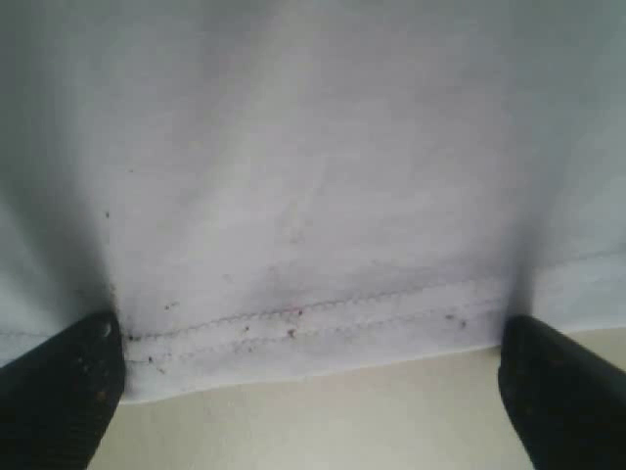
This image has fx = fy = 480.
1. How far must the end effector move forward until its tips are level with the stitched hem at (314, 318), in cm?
Approximately 0.8cm.
